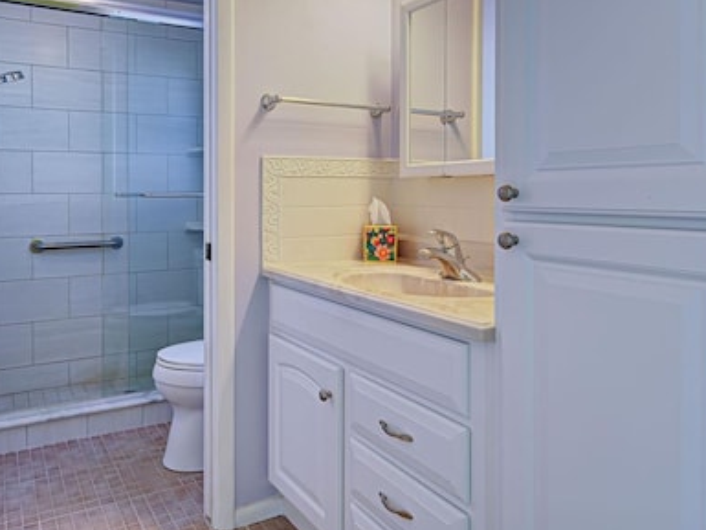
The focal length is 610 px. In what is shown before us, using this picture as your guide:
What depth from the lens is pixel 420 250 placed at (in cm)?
209

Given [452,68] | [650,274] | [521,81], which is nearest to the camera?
[650,274]

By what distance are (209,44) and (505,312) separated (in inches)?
52.0

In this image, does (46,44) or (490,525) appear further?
(46,44)

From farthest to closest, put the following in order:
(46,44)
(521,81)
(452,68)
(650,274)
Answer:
(46,44) → (452,68) → (521,81) → (650,274)

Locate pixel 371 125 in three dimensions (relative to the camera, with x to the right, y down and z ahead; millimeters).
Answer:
(63, -522, 2278)

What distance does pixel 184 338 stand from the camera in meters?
3.27

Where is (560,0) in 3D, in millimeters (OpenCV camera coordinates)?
(347, -449, 1062)

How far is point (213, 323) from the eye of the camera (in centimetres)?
200

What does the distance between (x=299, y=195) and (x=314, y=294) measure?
48 centimetres

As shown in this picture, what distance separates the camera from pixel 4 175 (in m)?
2.88

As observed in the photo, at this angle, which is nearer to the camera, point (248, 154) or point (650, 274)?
point (650, 274)

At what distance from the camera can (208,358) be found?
2033 millimetres

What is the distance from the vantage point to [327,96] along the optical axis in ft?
7.09

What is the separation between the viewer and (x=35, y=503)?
6.93ft

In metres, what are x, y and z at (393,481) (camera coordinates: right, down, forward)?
(0.09, 0.51, 1.48)

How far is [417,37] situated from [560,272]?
1.30 meters

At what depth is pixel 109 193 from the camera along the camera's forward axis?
124 inches

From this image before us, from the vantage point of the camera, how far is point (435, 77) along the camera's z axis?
206 centimetres

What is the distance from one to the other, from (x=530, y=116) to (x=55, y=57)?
2.70 m

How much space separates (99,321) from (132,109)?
116cm

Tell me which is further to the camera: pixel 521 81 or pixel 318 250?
pixel 318 250

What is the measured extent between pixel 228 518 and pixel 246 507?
0.07 m
